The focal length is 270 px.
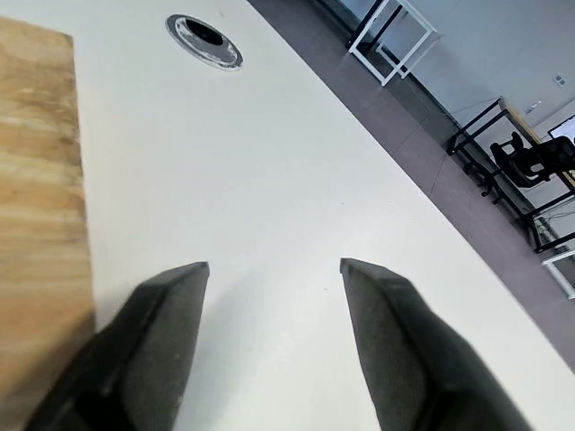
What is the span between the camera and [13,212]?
0.081 m

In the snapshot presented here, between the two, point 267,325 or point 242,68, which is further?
point 242,68

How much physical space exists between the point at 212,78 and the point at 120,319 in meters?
0.227

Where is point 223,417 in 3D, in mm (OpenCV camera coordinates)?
(-26, 83, 105)

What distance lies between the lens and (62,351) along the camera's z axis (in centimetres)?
7.1

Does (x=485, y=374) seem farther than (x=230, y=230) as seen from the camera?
No

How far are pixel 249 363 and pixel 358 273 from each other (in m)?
0.076

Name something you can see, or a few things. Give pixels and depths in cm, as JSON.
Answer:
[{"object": "round grommet", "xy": [202, 33], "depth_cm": 26.7}]

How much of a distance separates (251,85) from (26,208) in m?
0.222

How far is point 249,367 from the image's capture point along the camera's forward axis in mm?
122

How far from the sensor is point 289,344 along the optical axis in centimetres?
14.0

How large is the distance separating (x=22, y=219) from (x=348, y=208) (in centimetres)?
21.1

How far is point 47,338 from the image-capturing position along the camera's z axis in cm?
7.0

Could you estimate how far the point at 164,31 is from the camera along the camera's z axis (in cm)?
23.9

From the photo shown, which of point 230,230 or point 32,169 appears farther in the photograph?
point 230,230

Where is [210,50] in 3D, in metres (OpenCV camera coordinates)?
(-0.070, -0.148, 0.259)

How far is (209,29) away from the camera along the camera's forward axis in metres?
0.278

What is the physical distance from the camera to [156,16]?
0.243 metres
